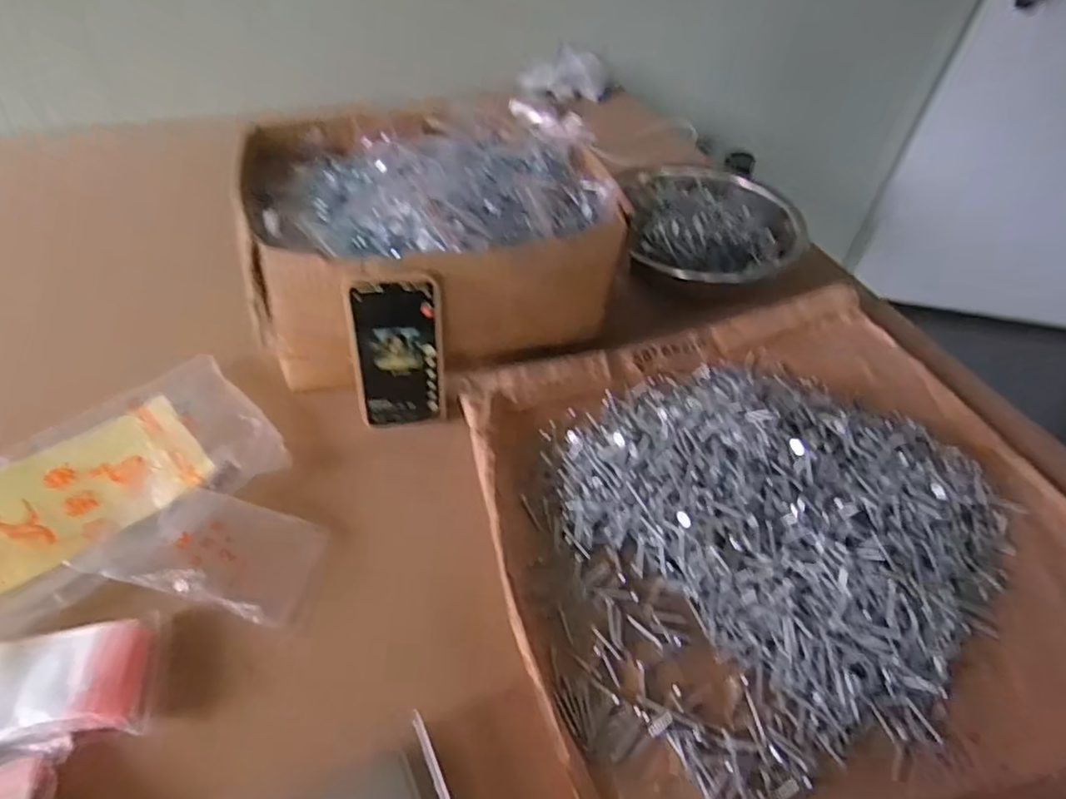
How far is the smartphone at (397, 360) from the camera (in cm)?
56.4
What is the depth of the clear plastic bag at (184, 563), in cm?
48.8
